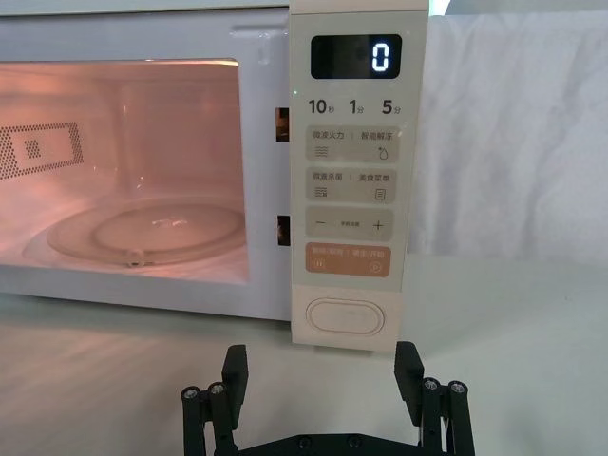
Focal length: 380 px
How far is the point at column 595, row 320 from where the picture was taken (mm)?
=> 355 mm from the camera.
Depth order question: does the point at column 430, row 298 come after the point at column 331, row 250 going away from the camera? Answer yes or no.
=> Yes
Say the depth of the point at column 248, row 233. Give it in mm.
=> About 269 mm.
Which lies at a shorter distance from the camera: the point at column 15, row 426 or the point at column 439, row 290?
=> the point at column 15, row 426
